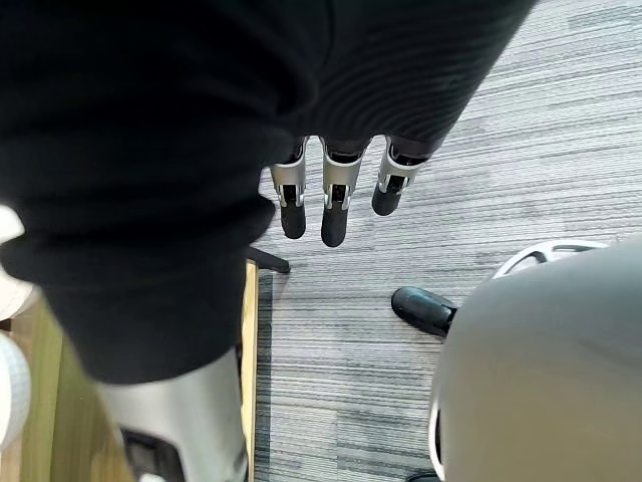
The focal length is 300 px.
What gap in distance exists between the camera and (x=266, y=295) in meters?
0.656

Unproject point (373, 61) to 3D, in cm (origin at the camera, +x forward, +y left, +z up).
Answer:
(5.4, -1.1, 3.4)

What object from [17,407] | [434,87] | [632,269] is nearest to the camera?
[434,87]

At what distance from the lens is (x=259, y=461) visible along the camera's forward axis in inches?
23.75

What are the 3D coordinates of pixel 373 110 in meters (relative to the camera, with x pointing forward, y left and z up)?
(0.067, -0.014, 0.031)

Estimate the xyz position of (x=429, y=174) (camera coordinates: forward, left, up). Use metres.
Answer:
(0.578, -0.226, 0.148)

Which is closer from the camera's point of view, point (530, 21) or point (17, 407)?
point (17, 407)

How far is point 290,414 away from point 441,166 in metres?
0.563

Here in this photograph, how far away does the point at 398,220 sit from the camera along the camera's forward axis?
0.584 m

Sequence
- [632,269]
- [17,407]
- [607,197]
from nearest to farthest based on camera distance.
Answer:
1. [632,269]
2. [17,407]
3. [607,197]

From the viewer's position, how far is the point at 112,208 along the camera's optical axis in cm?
4.2

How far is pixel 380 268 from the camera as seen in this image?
1.907 ft

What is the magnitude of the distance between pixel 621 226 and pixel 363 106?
2.048 feet

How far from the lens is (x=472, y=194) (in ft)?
1.796

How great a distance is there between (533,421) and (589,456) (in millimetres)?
17

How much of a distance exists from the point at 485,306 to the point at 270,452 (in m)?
0.619

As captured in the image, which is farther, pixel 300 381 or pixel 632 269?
pixel 300 381

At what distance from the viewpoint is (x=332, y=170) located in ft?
0.439

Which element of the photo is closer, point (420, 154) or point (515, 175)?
point (420, 154)

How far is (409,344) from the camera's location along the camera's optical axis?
54.3 cm

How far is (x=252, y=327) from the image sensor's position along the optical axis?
0.553 metres

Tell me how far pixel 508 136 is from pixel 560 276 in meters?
0.552

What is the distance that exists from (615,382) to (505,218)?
0.514 meters
